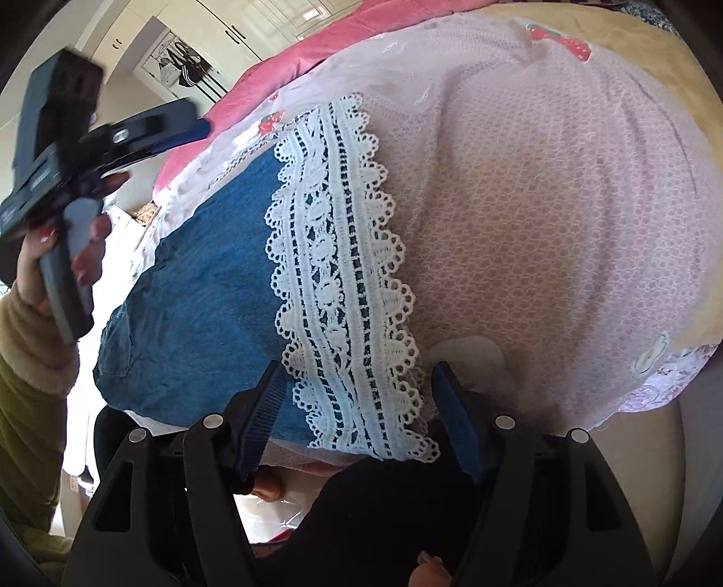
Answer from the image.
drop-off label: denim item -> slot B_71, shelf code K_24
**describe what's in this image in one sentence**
A folded denim garment with wide white lace trim lies on a bed with pale pink bedding, with gripper jaws at the bottom and a hand holding another gripper at the left.

**How far off is the pants near (x=203, y=289) from whoever took this picture?**
Around 7.7 in.

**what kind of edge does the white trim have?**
scalloped lace edge

**Seen from the camera, which is farther off, pixel (x=472, y=169) or pixel (x=239, y=257)?**
Pixel (x=239, y=257).

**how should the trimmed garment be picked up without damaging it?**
Grip the denim fabric gently and avoid snagging or pulling on the openwork lace.

**Check whether the distance from the camera to pixel (x=464, y=240) is below 3 in.**
Nope.

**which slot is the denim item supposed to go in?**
slot B_71

